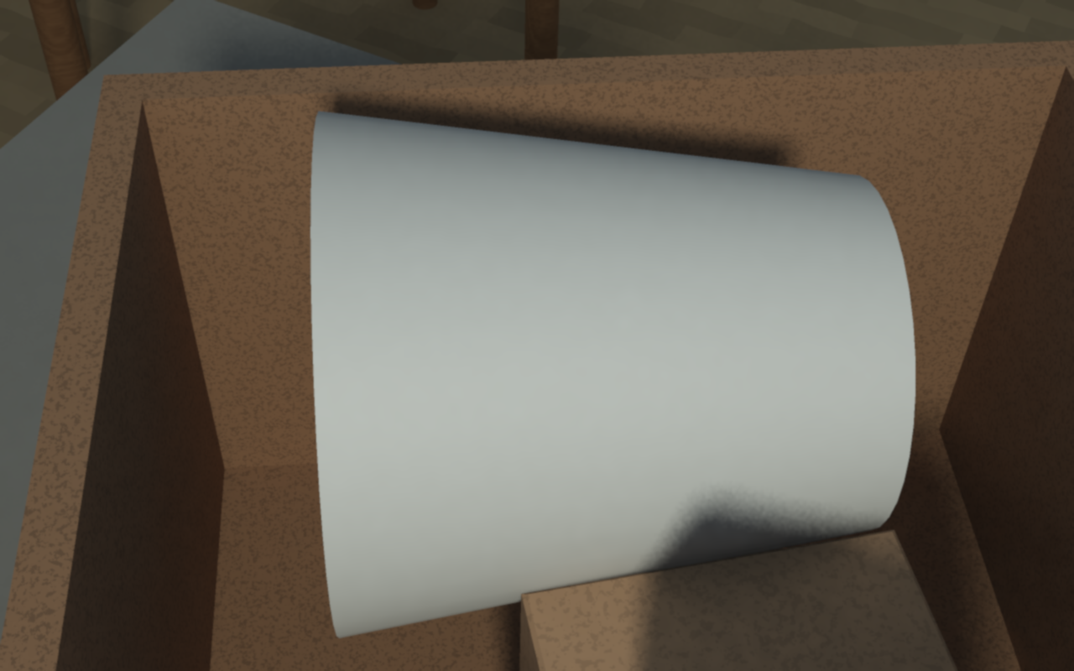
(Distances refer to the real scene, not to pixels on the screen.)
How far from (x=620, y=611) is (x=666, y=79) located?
11.1cm

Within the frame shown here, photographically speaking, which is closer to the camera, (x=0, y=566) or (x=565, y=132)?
(x=565, y=132)

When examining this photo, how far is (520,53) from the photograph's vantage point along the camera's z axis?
1592mm

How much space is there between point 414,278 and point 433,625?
0.489 ft

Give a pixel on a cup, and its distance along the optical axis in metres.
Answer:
(589,363), 0.218 metres

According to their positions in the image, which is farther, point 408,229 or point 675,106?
point 675,106

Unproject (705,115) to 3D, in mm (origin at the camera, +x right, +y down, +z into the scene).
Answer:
(34, -45, 301)

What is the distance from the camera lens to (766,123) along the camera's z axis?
0.998ft

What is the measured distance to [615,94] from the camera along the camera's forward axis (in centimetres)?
29.5

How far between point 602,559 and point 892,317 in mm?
59

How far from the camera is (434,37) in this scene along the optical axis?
5.274 feet

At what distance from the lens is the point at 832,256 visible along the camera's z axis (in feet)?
0.759

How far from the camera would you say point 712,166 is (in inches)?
9.62

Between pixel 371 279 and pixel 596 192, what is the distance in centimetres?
4.0

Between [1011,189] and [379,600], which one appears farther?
[1011,189]

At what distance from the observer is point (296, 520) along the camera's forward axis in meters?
0.363

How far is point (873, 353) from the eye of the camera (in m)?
0.228

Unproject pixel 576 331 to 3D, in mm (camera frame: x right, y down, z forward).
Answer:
(6, -1, 218)
